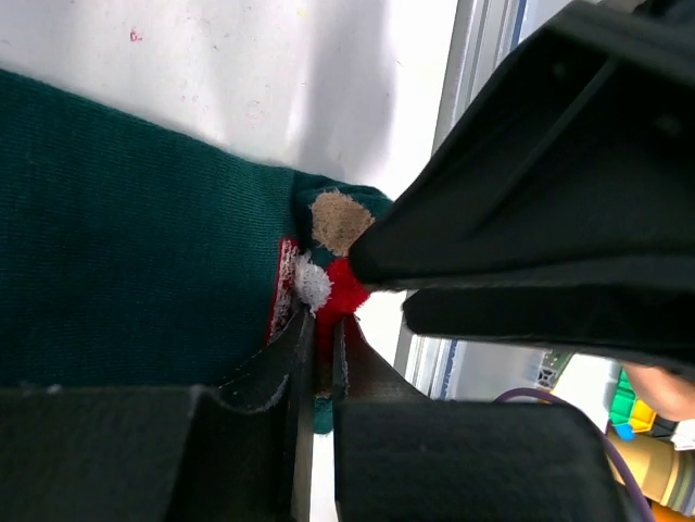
Of the spot at pixel [173, 228] and the spot at pixel [621, 294], which is a longer way from the camera?
Answer: the spot at pixel [621, 294]
how much farther is the spot at pixel [453, 319] compared to the spot at pixel [137, 65]
Answer: 2.0 in
Looking at this photo, is the spot at pixel [212, 99] farther from the camera than the spot at pixel [484, 298]?
Answer: no
Depth-wise, which is further back, the dark green sock at [130, 218] or the spot at pixel [500, 19]?
Answer: the spot at pixel [500, 19]
The dark green sock at [130, 218] to the spot at pixel [500, 19], how far?
Answer: 9.6 in
What is the distance between the spot at pixel [484, 298] and the spot at pixel [621, 294], measured point to point?
Answer: 1.6 in
